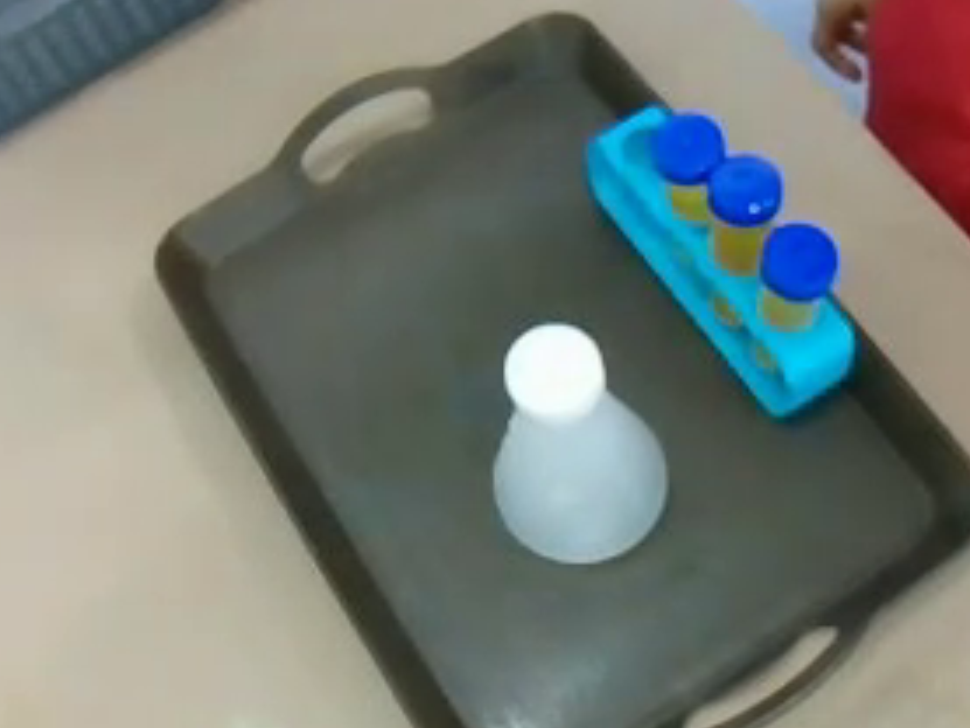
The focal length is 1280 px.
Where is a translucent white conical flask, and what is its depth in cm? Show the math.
Location: (583, 481)
Edges: (502, 444), (660, 444)
Size in pixels = 660 - 502 = 158 px
Real size: about 7.1 cm
Depth = focal length * real size / size in pixels = 1280 * 7.1 / 158 = 57.5 cm
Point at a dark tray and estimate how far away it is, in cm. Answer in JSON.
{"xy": [355, 299], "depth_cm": 67.9}
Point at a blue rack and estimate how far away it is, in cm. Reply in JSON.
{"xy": [793, 369], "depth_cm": 59.0}
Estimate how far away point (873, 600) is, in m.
0.583
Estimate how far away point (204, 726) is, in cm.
59.1
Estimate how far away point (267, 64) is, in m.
0.761
